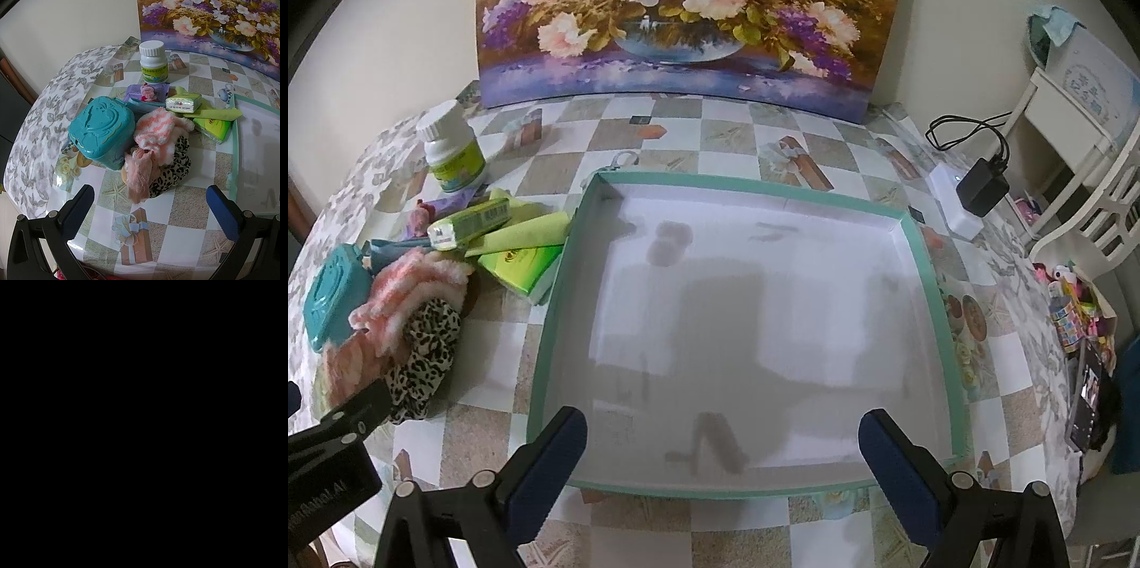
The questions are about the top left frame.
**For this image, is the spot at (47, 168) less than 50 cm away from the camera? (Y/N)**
Y

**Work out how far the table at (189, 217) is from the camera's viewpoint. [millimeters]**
I'd estimate 166 mm.

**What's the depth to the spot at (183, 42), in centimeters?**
Roughly 33.6 cm.

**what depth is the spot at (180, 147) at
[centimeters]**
17.7 cm from the camera.

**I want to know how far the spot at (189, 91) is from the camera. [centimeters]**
Approximately 27.3 cm.

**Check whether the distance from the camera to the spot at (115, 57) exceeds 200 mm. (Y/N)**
Y

